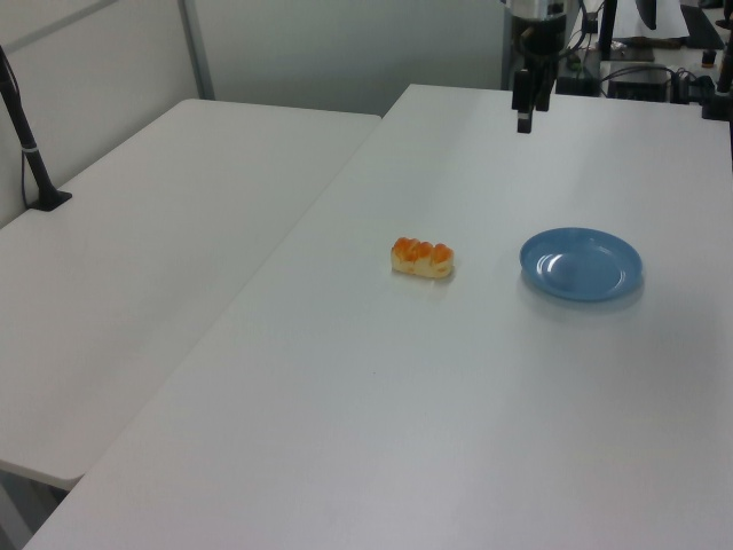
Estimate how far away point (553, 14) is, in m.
0.99
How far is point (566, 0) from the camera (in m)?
0.99
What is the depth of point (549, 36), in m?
1.01
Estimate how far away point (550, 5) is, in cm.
97.9
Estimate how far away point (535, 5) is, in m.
0.98
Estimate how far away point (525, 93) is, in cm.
102.9
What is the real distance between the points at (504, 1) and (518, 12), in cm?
6.4
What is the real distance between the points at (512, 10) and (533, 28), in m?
0.04
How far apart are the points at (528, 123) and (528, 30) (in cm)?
13.6
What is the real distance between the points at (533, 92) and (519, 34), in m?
0.09
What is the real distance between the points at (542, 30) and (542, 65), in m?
0.06
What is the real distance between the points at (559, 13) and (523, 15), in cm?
4.9
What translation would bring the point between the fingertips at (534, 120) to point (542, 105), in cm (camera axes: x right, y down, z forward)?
1.9, -3.0, 2.6
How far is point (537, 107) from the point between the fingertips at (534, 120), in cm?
4.5
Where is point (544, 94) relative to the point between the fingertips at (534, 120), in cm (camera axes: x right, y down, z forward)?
2.0, -4.6, 1.4
